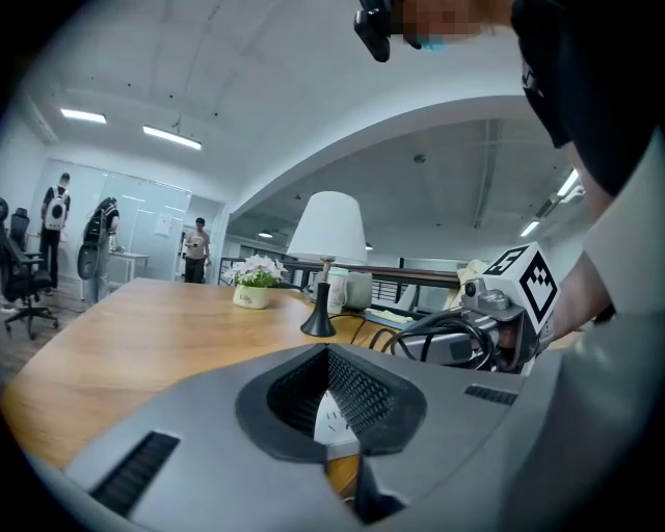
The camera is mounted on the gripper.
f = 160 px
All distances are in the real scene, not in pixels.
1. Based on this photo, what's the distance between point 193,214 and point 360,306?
4.426 m
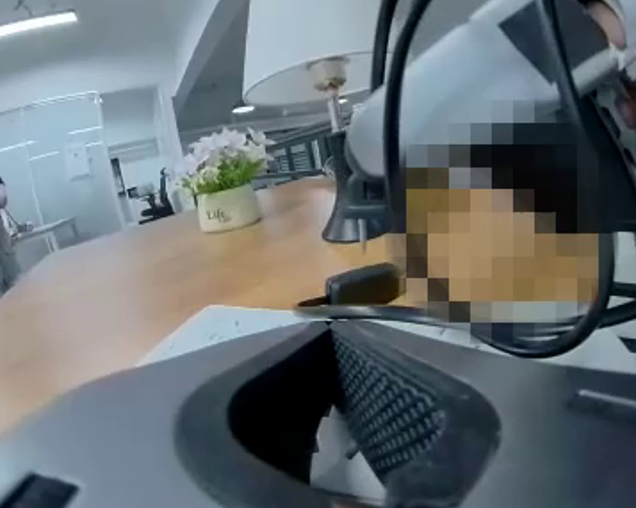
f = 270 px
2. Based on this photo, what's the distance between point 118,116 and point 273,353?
4.608 m
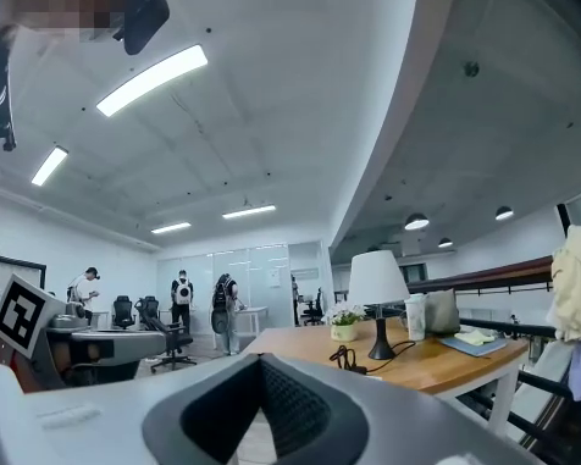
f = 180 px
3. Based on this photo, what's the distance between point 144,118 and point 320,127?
2.837 m
